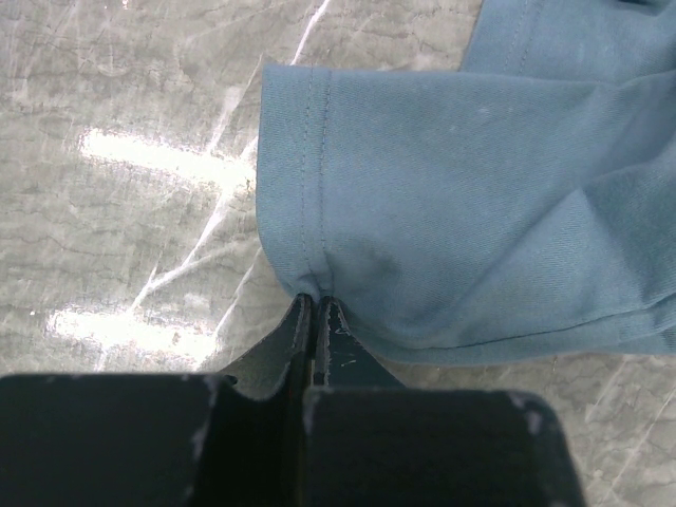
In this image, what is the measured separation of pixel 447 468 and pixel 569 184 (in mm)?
154

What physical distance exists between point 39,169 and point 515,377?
0.19 meters

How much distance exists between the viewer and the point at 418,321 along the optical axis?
0.503 feet

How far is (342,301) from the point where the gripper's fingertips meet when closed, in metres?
0.009

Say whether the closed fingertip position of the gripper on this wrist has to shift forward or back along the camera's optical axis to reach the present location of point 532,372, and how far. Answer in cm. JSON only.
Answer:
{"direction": "forward", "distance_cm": 1.9}

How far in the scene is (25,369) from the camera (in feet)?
0.46

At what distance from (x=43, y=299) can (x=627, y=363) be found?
0.754 feet

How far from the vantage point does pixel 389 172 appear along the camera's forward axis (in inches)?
5.89

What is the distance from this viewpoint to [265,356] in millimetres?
90

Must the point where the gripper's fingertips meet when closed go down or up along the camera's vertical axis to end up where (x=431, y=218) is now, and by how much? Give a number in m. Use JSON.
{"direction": "up", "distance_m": 0.032}

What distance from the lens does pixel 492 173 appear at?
0.503ft

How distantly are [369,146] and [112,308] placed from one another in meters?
0.11

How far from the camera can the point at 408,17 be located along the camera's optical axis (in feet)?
0.51

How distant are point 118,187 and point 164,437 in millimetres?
132

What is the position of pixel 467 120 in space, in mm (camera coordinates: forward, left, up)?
(150, -48, 49)

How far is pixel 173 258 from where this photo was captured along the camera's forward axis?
14.5 centimetres

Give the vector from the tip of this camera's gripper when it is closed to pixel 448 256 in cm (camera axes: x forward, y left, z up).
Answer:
(0.1, -4.7, 1.8)

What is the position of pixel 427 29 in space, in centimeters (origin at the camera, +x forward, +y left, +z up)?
(15.5, -3.4, 8.6)

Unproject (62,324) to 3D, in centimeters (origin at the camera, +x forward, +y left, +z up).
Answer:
(14.1, 9.4, -2.4)

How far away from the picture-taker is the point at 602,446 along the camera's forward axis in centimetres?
17.5

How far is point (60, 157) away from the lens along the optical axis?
13.8 centimetres

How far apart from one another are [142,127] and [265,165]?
0.04 metres
